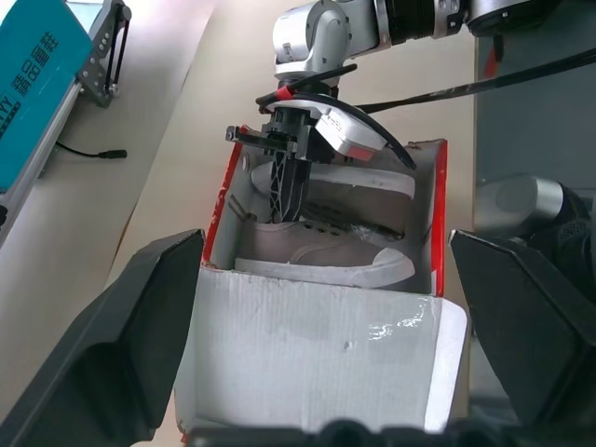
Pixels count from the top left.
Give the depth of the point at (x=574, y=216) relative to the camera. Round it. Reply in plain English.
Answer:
The point at (x=574, y=216) sits 43 cm from the camera.
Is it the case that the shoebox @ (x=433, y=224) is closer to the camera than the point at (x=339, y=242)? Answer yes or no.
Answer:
Yes
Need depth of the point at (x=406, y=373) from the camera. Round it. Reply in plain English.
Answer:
In camera coordinates, the point at (x=406, y=373) has a depth of 24 cm.
